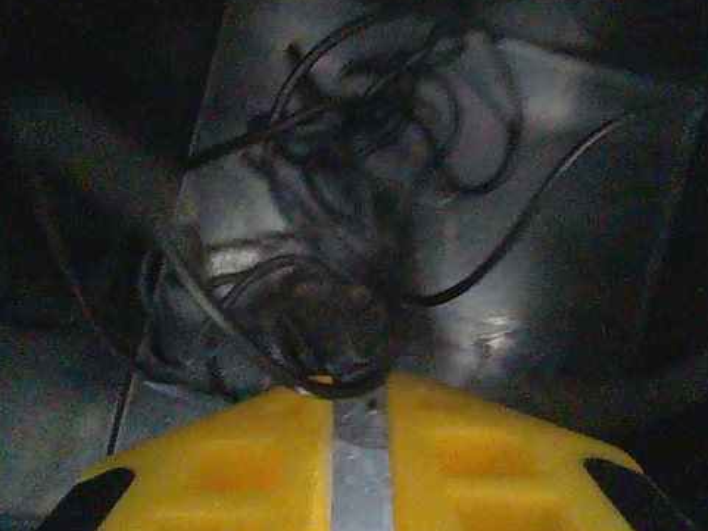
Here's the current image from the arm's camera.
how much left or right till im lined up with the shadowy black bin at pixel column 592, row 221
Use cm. right: 4.8
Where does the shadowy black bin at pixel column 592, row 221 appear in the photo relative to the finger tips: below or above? above
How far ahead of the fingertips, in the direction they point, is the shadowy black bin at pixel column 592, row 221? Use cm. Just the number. 3.2
